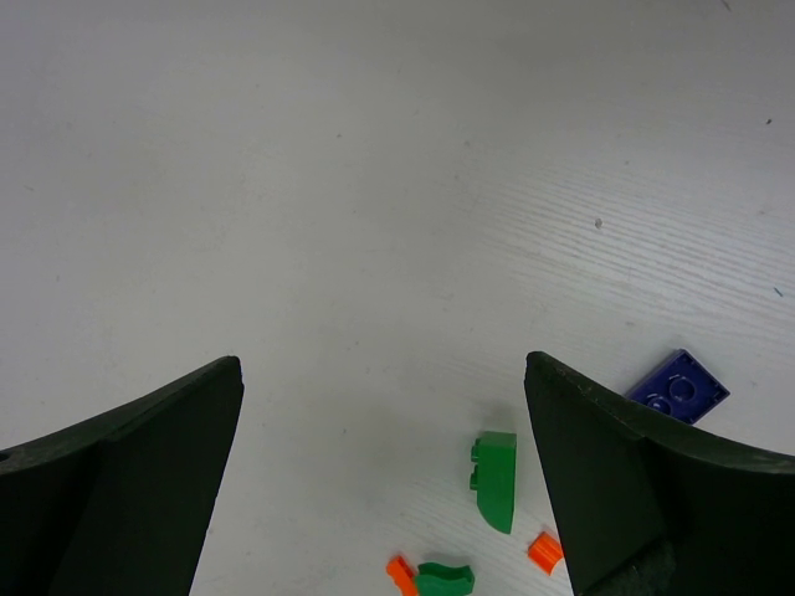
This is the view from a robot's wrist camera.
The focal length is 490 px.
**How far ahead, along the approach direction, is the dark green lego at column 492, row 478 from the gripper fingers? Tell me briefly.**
About 1.7 centimetres, forward only.

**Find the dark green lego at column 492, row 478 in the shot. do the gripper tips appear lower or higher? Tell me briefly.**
In the shot, the gripper tips appear higher than the dark green lego at column 492, row 478.

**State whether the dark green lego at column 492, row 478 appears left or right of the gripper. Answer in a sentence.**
I'm going with right.

